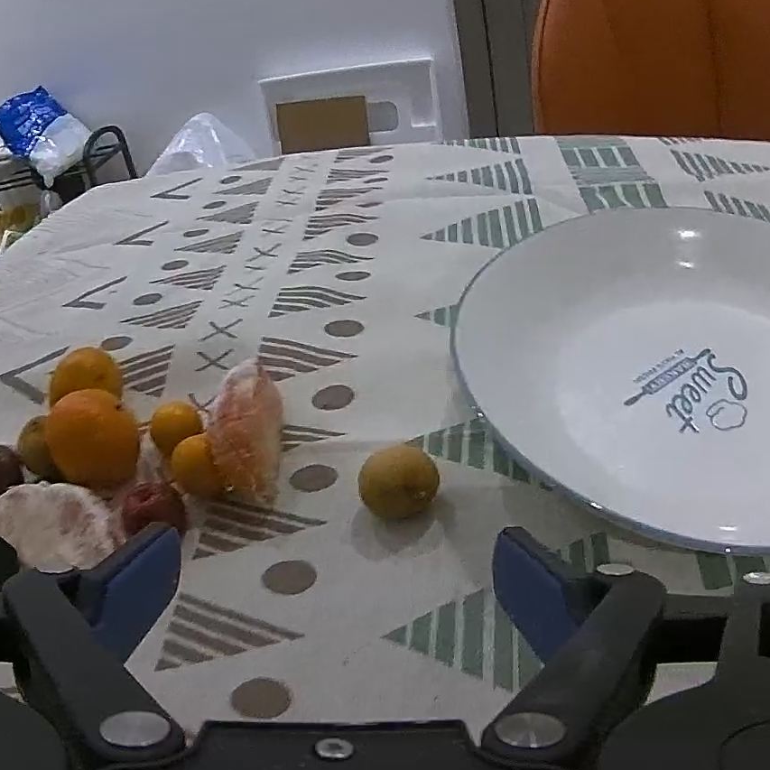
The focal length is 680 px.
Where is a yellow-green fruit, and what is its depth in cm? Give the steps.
Position in the image: (397, 477)
Edges: (362, 499), (434, 463)
Size in the image = sqrt((434 - 362)**2 + (499 - 463)**2) = 80 px
Actual size ~ 2.8 cm
Depth = focal length * actual size / size in the image = 680 * 2.8 / 80 = 23.8 cm
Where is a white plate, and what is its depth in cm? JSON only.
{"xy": [723, 383], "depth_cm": 24.7}
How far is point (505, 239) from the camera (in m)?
0.369
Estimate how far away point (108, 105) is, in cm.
181.0
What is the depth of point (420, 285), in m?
0.347
